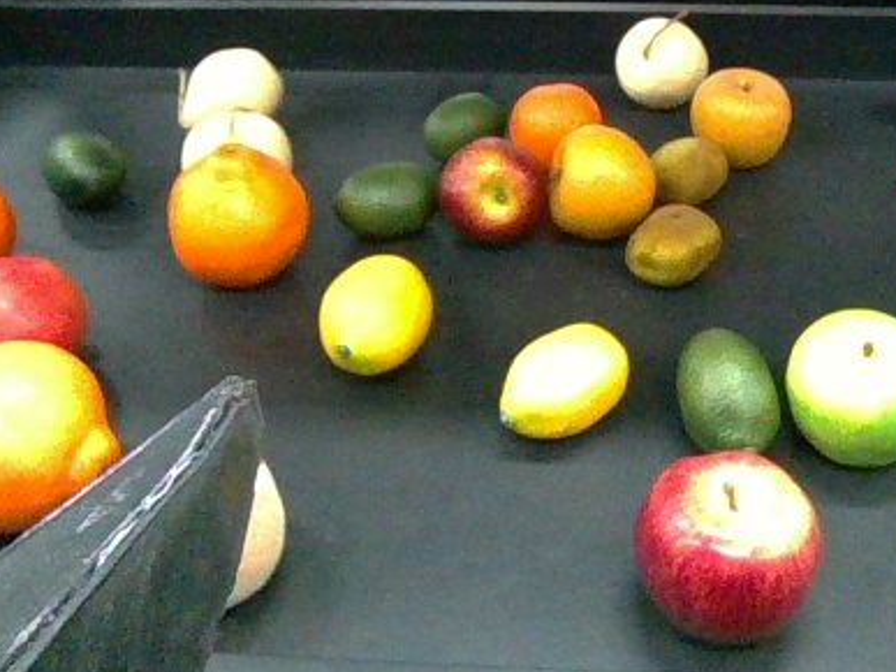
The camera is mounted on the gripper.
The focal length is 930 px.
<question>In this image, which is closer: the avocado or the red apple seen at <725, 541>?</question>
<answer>The red apple.</answer>
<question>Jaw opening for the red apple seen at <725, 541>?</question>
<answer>0.083 m.</answer>
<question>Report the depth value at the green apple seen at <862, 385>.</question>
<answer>0.506 m.</answer>
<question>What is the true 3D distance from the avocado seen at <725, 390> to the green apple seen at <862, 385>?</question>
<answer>0.074 m.</answer>
